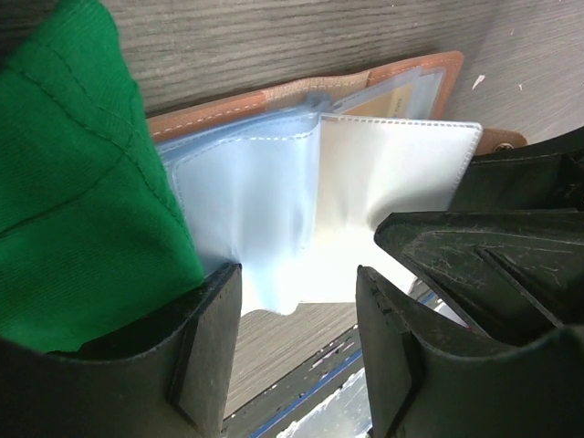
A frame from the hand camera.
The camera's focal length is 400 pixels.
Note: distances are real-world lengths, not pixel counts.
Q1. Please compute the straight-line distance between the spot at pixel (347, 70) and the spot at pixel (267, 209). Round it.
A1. 2 in

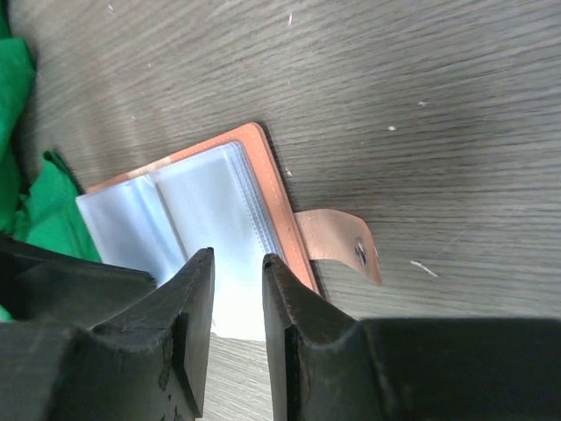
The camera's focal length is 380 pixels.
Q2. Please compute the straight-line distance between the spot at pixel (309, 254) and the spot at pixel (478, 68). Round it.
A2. 4 in

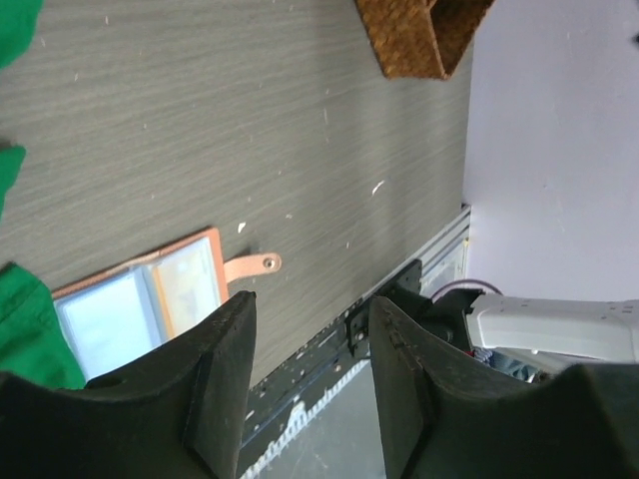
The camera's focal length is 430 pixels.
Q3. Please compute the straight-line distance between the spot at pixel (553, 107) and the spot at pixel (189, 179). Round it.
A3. 23 in

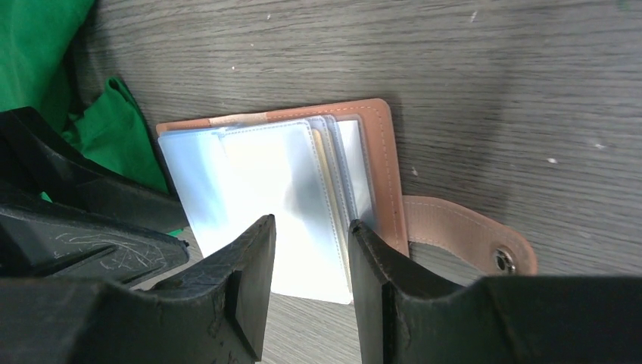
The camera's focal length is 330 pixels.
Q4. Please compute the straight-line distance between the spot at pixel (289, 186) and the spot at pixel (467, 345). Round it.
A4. 5 in

